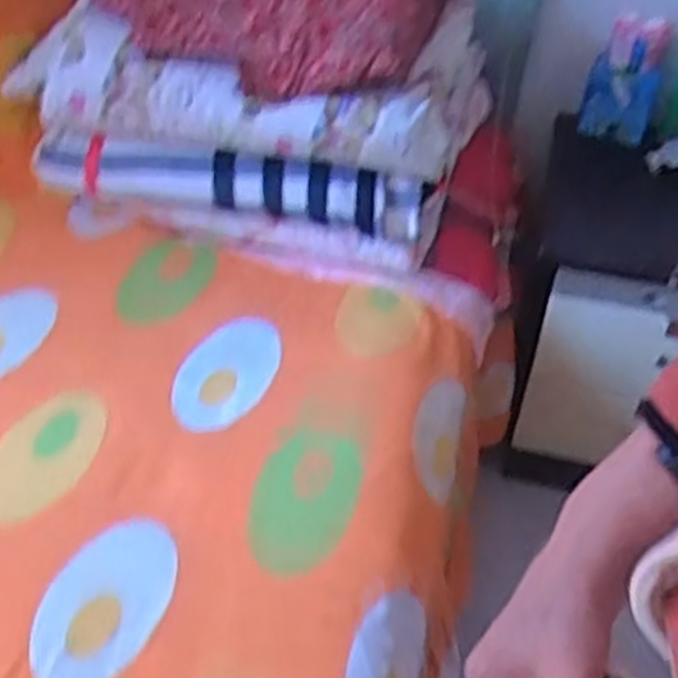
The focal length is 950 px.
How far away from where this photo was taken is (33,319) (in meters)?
1.303

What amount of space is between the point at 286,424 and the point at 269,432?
0.023m

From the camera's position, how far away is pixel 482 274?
1484mm

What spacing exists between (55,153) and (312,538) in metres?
0.735

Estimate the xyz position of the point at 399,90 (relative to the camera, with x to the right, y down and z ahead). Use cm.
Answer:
(7.9, -32.8, 124.3)

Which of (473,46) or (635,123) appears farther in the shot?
(635,123)

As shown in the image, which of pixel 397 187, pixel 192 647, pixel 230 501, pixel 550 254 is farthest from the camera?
pixel 550 254

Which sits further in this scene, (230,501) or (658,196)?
(658,196)

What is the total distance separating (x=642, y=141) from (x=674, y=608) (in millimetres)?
1437

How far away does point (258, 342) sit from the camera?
127.0 cm

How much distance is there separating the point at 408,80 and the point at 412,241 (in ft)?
0.757

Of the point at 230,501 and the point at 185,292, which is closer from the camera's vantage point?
the point at 230,501

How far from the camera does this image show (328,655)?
94.2 cm

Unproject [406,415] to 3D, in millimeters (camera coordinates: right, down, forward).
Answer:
(85, 96, 1191)

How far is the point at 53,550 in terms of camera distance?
984 millimetres

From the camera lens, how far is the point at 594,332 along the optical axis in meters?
1.538

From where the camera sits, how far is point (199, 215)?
1.425m

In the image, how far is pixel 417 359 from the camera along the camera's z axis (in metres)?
1.282

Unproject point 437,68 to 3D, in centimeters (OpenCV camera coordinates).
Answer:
(13.6, -37.2, 129.7)

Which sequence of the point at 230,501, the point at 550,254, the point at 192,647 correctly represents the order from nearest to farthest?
1. the point at 192,647
2. the point at 230,501
3. the point at 550,254

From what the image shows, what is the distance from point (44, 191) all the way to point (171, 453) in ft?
2.207

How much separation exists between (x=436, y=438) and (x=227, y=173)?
0.493 metres

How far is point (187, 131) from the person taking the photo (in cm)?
132.6
